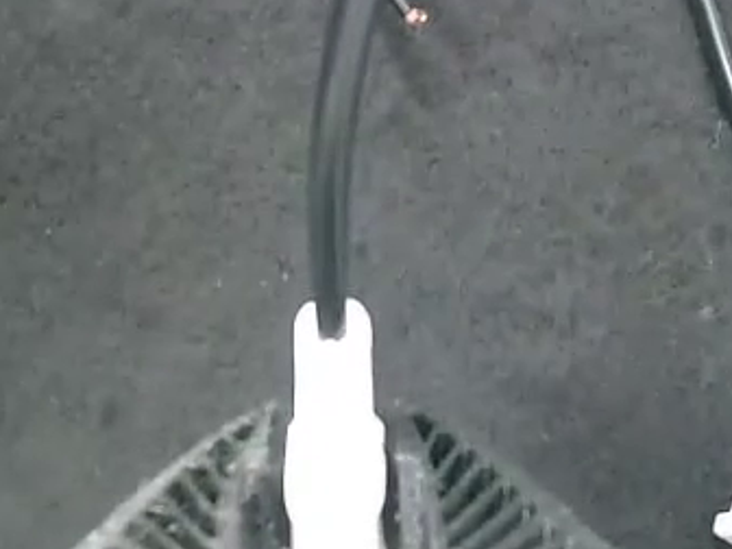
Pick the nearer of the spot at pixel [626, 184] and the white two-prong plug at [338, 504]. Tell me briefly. The white two-prong plug at [338, 504], it seems.
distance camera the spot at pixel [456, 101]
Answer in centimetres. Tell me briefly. Depth: 20.6 centimeters.
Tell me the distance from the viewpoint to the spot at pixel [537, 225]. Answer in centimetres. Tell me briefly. That's 20.2 centimeters.
